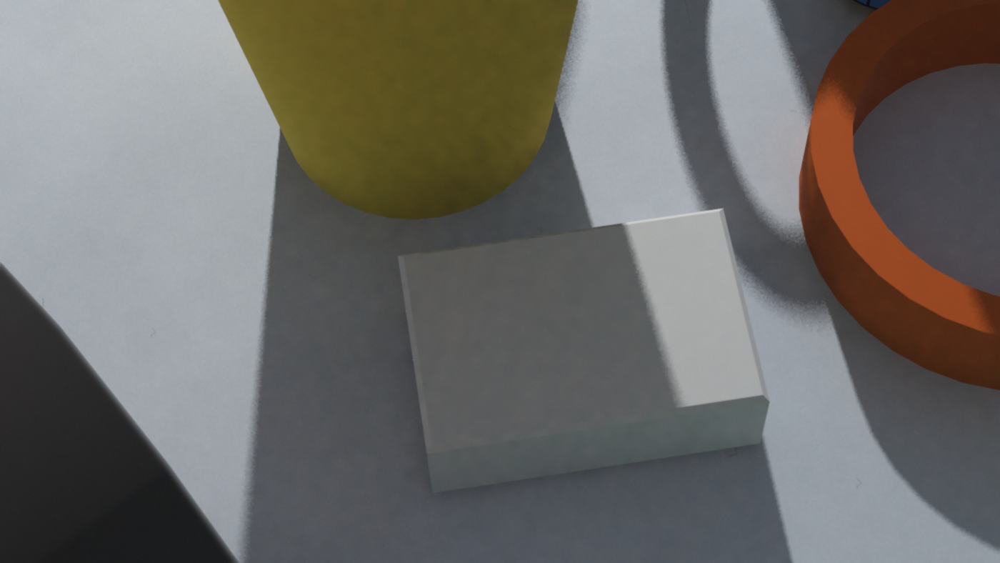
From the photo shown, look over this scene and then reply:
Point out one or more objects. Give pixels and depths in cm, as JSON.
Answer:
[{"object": "block", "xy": [582, 350], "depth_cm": 40.1}]

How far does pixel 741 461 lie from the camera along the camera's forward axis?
0.41 m

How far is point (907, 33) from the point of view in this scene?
0.43 m

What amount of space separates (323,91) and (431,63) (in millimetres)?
27

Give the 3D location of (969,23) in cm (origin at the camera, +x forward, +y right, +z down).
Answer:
(44.4, 10.6, -5.8)

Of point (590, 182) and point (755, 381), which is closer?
point (755, 381)

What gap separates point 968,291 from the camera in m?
0.40

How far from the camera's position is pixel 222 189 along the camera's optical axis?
448 millimetres

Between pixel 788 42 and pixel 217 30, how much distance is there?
0.14 meters

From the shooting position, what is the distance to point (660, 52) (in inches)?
18.23

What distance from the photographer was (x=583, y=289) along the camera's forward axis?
0.41 m

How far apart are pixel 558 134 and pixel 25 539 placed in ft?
0.87

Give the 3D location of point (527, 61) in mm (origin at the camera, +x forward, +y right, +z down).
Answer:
(394, 6, -44)

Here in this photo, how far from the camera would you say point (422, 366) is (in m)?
0.40

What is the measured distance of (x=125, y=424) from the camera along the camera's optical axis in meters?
0.21

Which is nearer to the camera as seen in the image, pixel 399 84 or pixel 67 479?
pixel 67 479

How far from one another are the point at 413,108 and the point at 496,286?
43 mm
